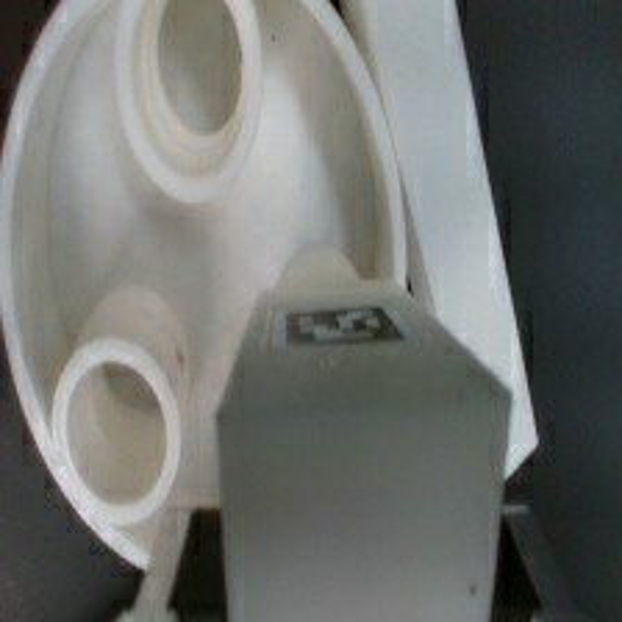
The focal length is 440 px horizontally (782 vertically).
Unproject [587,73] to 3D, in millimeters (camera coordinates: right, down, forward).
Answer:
(91, -44, 147)

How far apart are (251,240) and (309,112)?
28mm

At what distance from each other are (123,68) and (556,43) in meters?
0.132

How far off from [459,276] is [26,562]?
156 millimetres

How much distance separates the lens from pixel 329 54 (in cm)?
12.3

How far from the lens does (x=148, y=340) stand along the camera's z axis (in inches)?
4.78

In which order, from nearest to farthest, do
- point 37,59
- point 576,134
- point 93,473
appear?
point 37,59
point 93,473
point 576,134

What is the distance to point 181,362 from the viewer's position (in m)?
0.134

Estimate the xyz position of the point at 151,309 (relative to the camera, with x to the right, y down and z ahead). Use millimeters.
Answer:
(-48, 1, 129)

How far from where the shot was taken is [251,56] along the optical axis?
0.113m

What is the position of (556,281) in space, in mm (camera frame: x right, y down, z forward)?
(90, -5, 163)

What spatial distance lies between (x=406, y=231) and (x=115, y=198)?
83 millimetres

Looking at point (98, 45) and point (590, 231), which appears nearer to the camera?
point (98, 45)

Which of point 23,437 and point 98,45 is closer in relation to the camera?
point 98,45

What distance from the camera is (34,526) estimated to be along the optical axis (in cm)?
15.2

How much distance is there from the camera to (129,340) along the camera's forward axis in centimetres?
11.8

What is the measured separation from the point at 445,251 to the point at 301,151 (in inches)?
1.76

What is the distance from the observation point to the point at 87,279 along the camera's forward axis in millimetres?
128

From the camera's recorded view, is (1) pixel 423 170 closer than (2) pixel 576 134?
Yes

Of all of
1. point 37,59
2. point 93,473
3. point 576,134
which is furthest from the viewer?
point 576,134

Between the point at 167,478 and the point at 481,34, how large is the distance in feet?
0.401

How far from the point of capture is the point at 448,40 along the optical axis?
108mm

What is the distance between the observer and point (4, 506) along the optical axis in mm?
149
